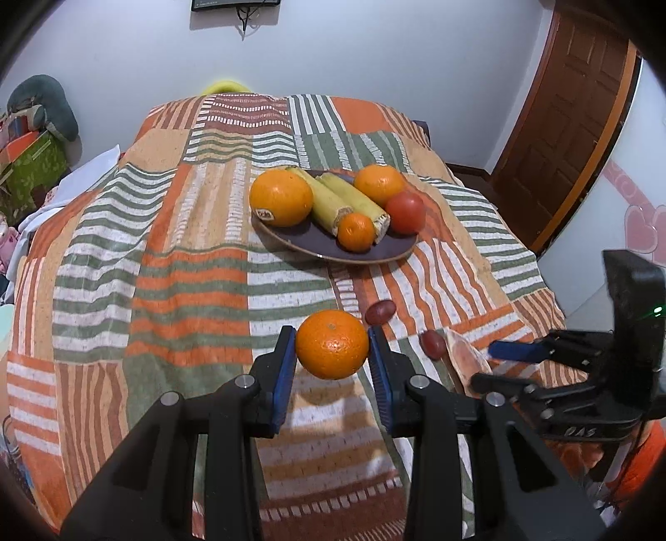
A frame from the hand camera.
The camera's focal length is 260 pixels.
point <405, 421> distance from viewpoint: 65 mm.
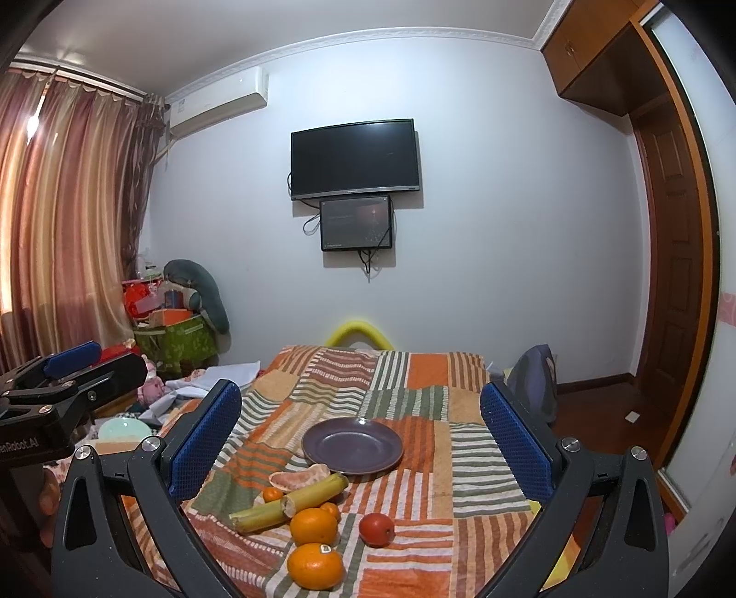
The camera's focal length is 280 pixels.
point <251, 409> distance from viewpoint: 618 mm.
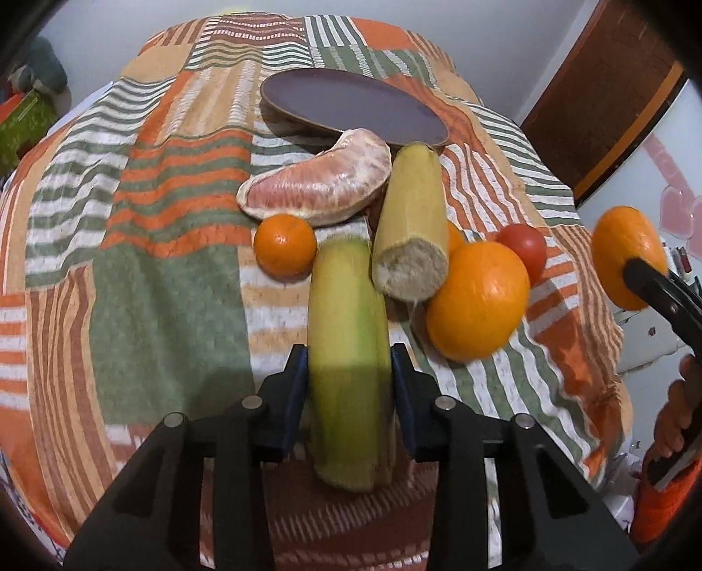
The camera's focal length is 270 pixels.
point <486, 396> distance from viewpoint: 135 mm.
